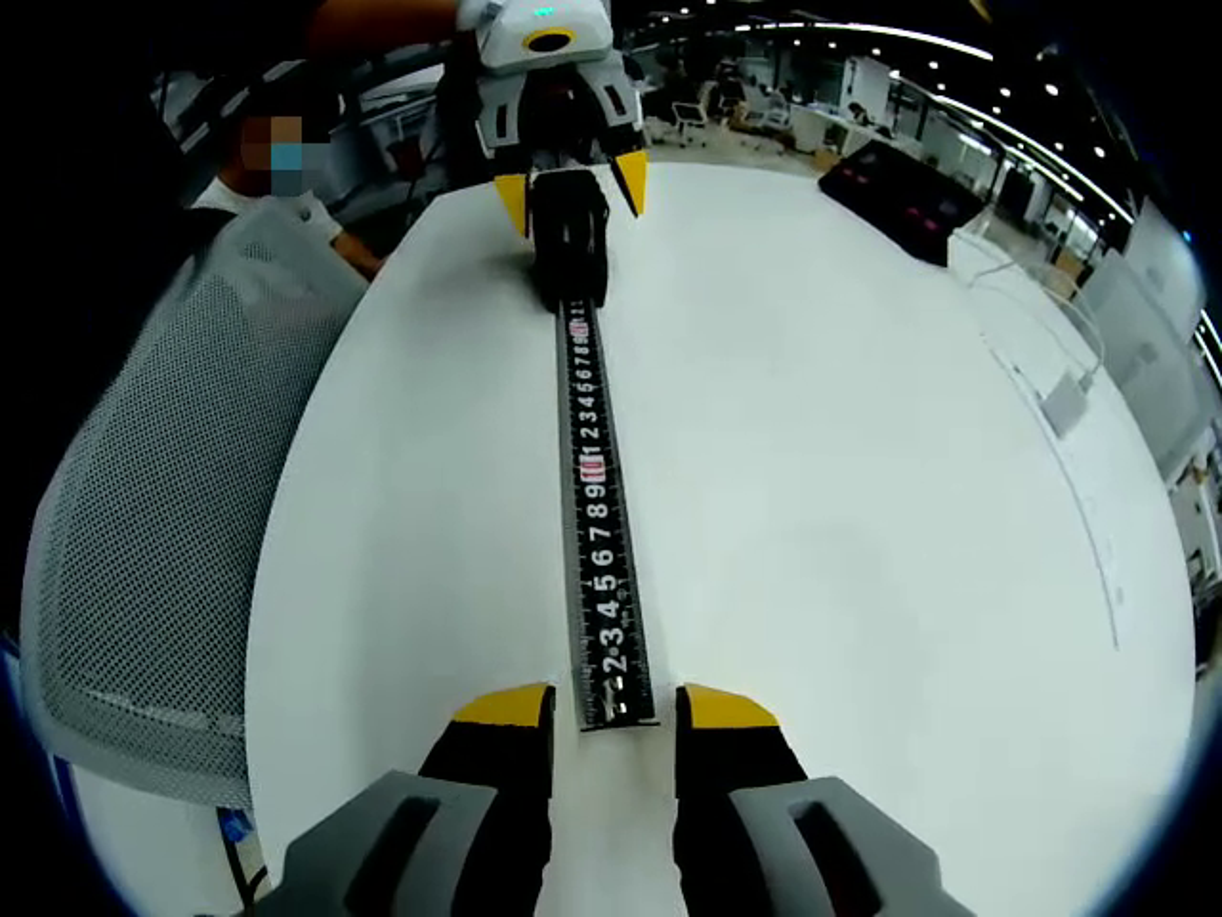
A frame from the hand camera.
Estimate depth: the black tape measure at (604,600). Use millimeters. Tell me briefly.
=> The z-distance from the camera to the black tape measure at (604,600) is 143 millimeters.
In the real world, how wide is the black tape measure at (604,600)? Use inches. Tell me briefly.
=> The real-world width of the black tape measure at (604,600) is close to 1.0 inches.
